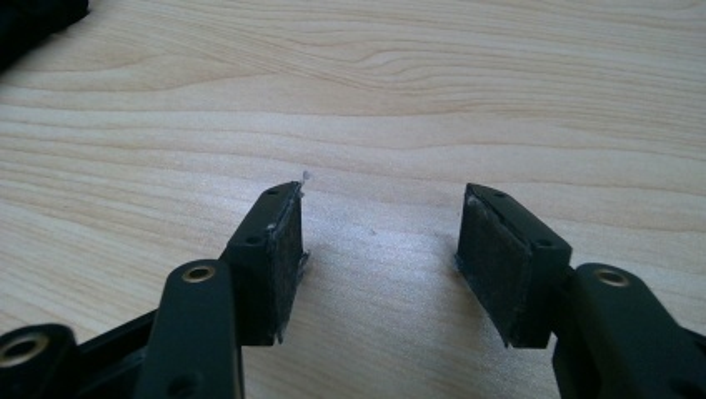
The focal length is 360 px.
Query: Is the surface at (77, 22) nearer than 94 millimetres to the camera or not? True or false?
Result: False
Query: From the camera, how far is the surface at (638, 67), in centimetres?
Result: Approx. 14.8 centimetres
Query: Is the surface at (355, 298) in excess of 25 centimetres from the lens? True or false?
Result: False
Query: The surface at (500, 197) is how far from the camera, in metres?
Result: Approx. 0.084 metres
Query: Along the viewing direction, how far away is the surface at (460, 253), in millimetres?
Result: Approx. 107 millimetres
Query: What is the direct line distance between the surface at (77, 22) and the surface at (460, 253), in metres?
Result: Approx. 0.212 metres
